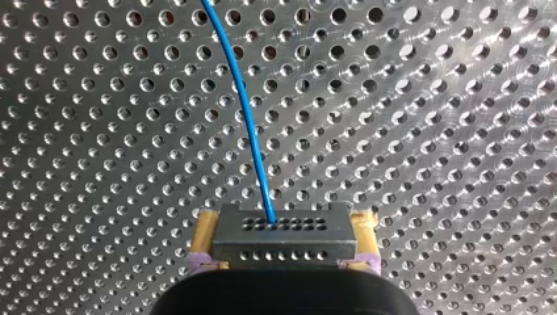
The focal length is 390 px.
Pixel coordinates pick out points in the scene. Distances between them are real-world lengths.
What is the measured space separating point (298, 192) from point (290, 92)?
0.074 meters

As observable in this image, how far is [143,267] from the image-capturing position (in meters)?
0.335

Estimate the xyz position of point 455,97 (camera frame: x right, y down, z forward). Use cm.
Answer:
(10.6, -4.3, 24.0)

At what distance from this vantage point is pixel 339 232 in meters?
0.112

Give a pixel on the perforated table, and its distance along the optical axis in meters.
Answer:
(445, 131), 0.252 meters

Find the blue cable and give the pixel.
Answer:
[246,112]

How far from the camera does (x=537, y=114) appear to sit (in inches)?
9.38

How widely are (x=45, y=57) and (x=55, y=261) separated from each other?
0.599 feet

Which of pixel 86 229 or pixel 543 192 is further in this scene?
pixel 86 229

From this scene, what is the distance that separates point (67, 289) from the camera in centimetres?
36.0

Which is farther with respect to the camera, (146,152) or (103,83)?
(146,152)

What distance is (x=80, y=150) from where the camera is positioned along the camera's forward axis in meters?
0.285

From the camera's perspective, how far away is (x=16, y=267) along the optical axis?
353mm

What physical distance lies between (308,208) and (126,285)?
0.596ft

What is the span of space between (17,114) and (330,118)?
0.218 meters

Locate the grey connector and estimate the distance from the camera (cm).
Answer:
(283, 227), 11.6 cm

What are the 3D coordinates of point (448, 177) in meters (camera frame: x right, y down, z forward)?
(0.112, 0.006, 0.264)

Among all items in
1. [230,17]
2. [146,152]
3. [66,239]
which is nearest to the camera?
[230,17]

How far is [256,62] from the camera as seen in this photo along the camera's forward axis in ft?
0.788

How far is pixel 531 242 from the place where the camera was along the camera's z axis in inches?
11.05
